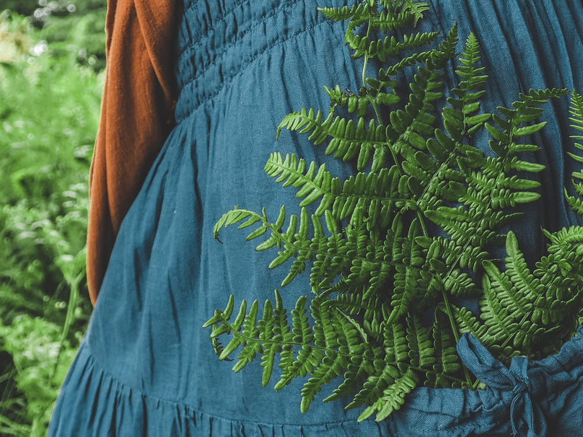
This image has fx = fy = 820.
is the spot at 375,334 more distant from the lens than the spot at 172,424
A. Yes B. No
B
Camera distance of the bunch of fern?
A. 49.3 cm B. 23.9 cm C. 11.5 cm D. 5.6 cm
A
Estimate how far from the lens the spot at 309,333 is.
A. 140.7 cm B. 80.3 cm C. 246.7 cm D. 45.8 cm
D
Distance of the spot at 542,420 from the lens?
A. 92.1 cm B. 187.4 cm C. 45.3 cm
C
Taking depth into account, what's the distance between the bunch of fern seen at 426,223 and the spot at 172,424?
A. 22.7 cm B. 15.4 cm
A
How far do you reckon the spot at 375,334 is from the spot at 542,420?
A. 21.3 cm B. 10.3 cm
B
